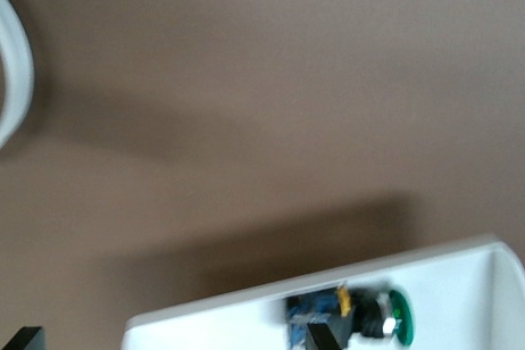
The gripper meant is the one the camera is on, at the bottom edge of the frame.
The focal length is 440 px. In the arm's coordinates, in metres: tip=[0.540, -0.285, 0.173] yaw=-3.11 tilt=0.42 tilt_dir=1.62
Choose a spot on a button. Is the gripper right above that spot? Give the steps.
Button: pixel (356, 307)
Spot straight below the gripper: (188, 133)
Gap right in the picture: about 0.111 m
Gap up in the picture: about -0.094 m
Picture right, in the arm's axes = (cos(yaw), sin(yaw)) = (cos(-3.11), sin(-3.11)) = (-1.000, -0.032)
Picture up, in the arm's axes = (-sin(yaw), cos(yaw)) = (0.032, -1.000)
Move = gap right * picture right + gap up * picture up = 0.111 * (-1.000, -0.032) + (-0.094) * (0.032, -1.000) = (-0.114, 0.090) m
New position = tip + move = (0.540, -0.285) + (-0.114, 0.090) = (0.426, -0.195) m
Length of the move = sqrt((-0.114)^2 + 0.090^2) = 0.145 m
Lined up (within 0.02 m)? 0.145 >= 0.02, so no
